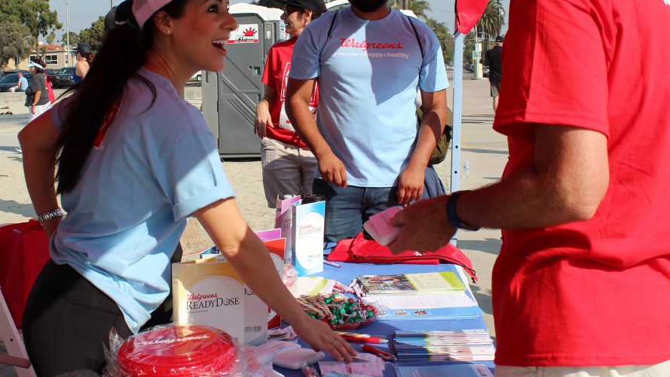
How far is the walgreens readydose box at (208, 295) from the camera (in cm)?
196.2
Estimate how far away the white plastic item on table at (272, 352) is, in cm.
199.7
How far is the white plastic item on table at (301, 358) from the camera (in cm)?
193.8
